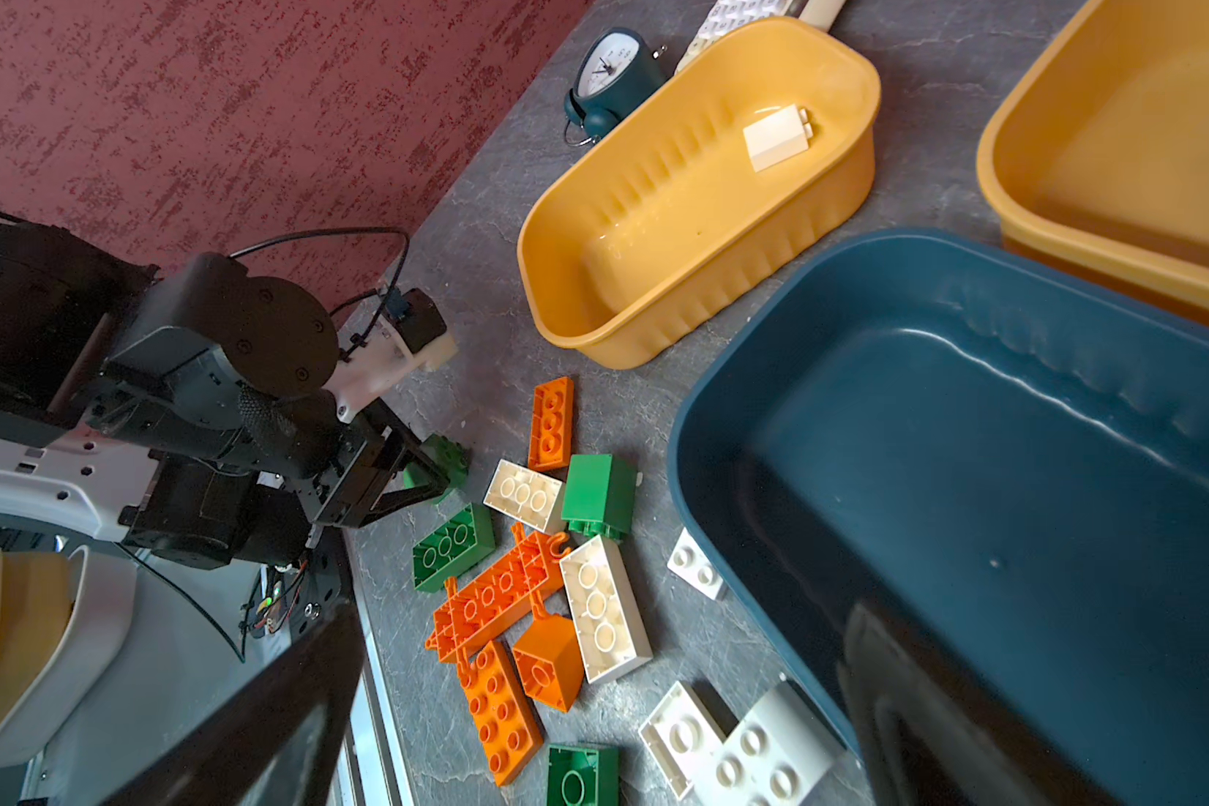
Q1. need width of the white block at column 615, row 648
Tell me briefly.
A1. roughly 4 centimeters

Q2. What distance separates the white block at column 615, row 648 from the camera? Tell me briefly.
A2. 26 centimeters, roughly.

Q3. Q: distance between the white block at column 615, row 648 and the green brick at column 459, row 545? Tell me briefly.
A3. Estimated: 15 centimeters.

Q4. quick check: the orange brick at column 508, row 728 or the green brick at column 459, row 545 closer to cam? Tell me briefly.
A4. The orange brick is closer to the camera.

